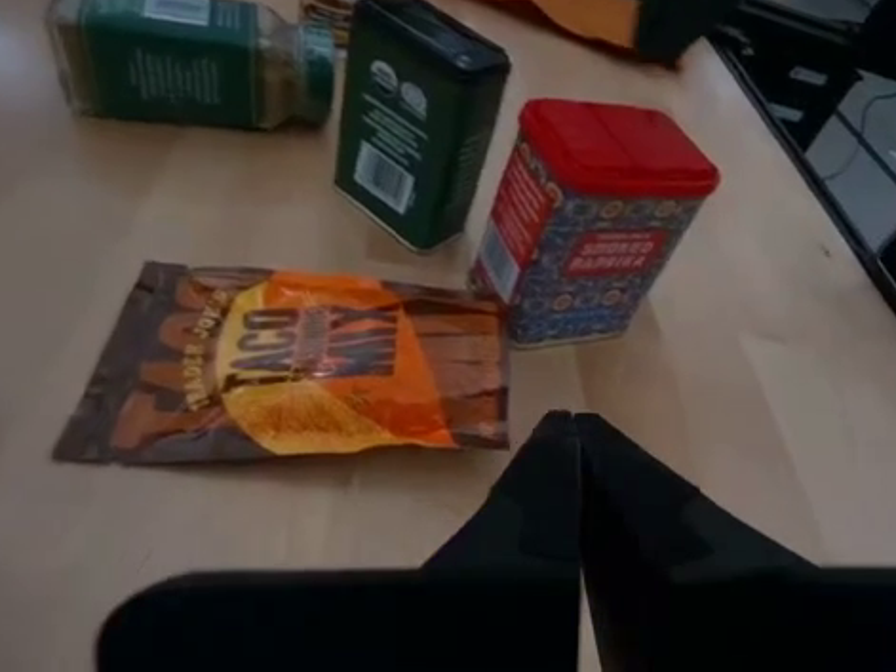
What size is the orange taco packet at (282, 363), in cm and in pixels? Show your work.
True size ≈ 12.3 cm
Edges: (97, 363), (505, 363)
Size in pixels = 505 − 97 = 408 px
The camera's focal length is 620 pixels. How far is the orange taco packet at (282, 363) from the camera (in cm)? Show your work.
Distance from the camera = focal length × true size ÷ size in pixels = 620 × 12.3 ÷ 408 = 18.7 cm
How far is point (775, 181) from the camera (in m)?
0.418
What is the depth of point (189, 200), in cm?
24.2
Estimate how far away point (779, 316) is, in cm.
30.9
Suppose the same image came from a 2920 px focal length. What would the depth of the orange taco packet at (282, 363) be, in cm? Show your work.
Distance from the camera = focal length × true size ÷ size in pixels = 2920 × 12.3 ÷ 408 = 88.0 cm
